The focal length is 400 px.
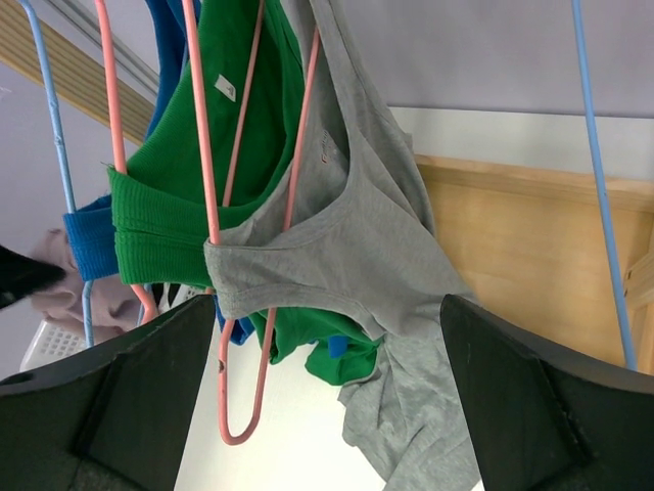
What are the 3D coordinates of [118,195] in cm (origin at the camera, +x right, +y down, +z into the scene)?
(-9.6, -2.4, 17.9)

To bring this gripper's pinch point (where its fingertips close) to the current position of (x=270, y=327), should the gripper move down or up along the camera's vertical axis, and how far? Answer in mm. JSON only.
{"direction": "down", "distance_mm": 26}

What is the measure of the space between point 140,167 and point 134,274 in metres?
0.056

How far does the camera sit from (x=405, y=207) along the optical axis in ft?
1.314

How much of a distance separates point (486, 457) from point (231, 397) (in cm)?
57.3

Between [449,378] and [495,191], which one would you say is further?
[495,191]

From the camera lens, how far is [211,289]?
0.766 feet

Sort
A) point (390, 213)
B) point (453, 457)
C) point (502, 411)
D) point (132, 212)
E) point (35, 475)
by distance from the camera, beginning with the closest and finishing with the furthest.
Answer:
point (35, 475), point (502, 411), point (132, 212), point (390, 213), point (453, 457)

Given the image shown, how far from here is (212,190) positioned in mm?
186

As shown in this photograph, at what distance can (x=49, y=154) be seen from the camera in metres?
0.714

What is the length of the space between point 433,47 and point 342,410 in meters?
0.506

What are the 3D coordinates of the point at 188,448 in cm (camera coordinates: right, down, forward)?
(-22.2, 30.9, 61.7)

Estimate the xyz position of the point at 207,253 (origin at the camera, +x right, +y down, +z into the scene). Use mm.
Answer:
(-57, 1, 184)

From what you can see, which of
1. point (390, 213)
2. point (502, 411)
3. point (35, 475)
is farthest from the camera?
point (390, 213)

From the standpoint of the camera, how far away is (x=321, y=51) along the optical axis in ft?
0.936

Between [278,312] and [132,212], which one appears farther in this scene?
[278,312]

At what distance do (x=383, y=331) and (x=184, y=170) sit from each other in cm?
26.1

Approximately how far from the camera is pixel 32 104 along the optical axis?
2.209 feet

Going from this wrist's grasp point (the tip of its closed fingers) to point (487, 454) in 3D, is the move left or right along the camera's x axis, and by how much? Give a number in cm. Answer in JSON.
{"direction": "right", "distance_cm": 4.4}

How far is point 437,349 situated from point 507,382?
405mm

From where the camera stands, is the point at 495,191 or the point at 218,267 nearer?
the point at 218,267

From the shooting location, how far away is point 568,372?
75 mm

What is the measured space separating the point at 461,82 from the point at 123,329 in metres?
0.613

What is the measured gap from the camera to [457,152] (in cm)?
61.5

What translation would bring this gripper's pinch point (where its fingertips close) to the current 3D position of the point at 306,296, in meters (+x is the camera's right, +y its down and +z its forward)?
(-0.014, 0.009, 0.099)

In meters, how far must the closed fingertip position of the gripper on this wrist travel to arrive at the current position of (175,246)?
0.092

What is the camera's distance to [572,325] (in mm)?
475
